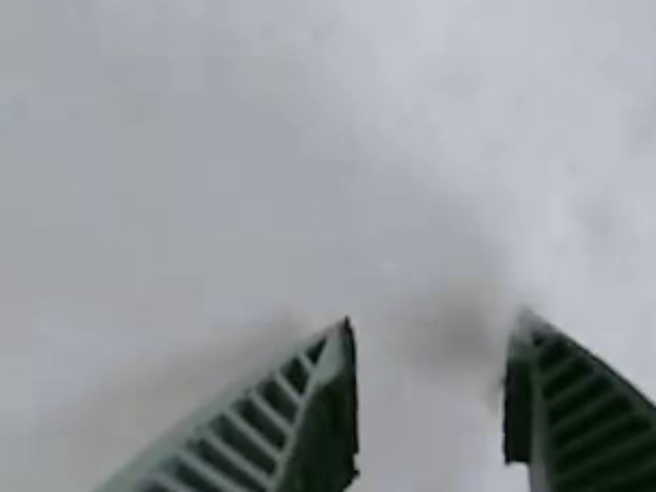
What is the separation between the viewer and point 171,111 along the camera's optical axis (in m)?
0.14

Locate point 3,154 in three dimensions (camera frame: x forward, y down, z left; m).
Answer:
(0.147, -0.014, 0.047)

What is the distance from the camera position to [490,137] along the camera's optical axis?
142mm

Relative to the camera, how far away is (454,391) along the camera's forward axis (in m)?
0.15

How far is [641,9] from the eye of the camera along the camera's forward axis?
13.6 cm

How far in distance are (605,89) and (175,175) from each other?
6.5cm

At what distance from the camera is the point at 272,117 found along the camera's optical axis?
0.470 feet

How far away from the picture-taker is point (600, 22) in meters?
0.14

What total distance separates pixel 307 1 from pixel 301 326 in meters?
0.05

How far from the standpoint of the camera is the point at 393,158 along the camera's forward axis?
0.470 feet

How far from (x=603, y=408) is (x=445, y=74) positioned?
57 mm

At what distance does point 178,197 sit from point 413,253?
1.41 inches

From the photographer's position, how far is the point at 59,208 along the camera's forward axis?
14.9 cm

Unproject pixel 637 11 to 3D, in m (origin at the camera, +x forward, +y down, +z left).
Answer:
(0.136, -0.034, -0.045)

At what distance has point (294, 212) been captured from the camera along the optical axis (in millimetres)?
146

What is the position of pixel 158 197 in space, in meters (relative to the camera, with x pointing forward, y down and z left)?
(0.147, -0.007, 0.025)

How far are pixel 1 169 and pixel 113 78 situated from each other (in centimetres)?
2.1

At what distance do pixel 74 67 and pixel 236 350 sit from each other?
0.05 meters
